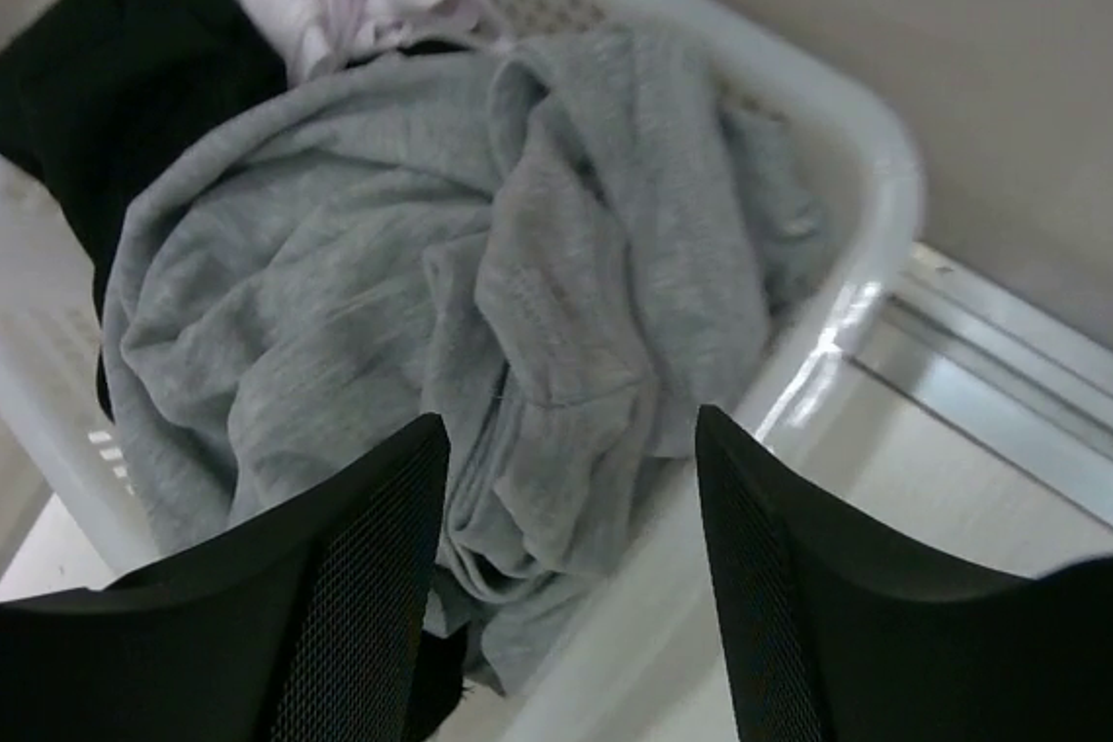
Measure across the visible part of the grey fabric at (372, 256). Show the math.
Real span ~ 16.4 cm
Opposite edges: (207, 135), (656, 464)
Span in the image = sqrt((656 - 207)**2 + (464 - 135)**2) = 557 px
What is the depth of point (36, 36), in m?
0.28
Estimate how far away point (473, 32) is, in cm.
26.9
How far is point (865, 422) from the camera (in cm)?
28.7
